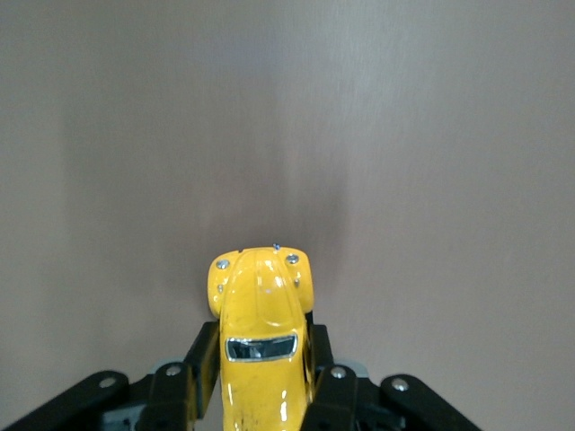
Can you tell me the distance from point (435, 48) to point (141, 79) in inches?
5.78

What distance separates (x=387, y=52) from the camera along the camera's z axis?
0.172 m

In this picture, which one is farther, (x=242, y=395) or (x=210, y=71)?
(x=210, y=71)

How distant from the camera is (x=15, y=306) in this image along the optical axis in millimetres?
175

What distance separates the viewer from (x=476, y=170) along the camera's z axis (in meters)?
0.176

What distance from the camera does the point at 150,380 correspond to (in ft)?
0.394

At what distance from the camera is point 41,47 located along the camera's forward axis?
16.9cm

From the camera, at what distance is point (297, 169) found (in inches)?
6.85

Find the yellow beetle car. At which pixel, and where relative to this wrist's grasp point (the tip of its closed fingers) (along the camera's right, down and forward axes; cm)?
(260, 345), offset (-0.1, -0.9, -2.6)

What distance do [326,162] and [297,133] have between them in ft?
0.067

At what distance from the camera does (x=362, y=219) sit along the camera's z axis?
0.176m

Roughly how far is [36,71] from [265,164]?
0.122 m

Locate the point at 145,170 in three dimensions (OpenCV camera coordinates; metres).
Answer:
(-0.072, -0.023, 0.173)

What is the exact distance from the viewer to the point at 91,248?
174mm

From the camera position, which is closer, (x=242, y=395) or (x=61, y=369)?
(x=242, y=395)

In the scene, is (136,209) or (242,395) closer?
(242,395)

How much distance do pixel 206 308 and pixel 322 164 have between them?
93 millimetres

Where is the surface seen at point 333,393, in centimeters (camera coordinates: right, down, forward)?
(1.3, 5.3, 10.4)
